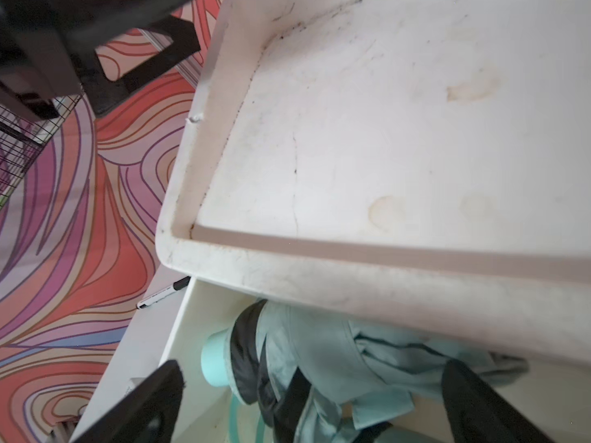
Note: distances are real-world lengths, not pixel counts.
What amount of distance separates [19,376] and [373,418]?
2.273 feet

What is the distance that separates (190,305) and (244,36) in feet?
0.61

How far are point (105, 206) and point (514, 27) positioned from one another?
26.51 inches

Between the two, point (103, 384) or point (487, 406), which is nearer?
point (487, 406)

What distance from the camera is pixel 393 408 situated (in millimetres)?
122

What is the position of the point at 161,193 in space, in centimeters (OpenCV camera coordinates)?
(-31.2, -6.2, 66.8)

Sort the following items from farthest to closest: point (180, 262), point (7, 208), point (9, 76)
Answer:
point (7, 208) → point (180, 262) → point (9, 76)

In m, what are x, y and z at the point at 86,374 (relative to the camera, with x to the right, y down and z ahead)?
(-0.434, 0.298, 0.606)

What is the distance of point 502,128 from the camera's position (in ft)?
0.32

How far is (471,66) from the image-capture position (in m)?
0.11

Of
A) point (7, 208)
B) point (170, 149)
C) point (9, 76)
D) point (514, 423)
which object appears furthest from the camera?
point (170, 149)

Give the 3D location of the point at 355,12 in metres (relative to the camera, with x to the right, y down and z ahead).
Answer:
(0.040, -0.128, 0.176)

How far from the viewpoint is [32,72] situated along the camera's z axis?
4.07 inches

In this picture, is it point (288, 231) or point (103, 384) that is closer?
point (288, 231)

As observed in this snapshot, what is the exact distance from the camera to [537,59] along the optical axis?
0.10 meters

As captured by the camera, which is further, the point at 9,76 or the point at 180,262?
the point at 180,262

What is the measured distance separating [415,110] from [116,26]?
11.7 centimetres

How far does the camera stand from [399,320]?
8.4 cm

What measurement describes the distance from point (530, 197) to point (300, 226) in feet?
0.29

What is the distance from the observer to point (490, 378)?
9.6 cm

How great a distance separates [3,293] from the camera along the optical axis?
49.6 cm

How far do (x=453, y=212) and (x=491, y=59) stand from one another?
0.226 feet

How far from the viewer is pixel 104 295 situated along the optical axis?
60.7cm
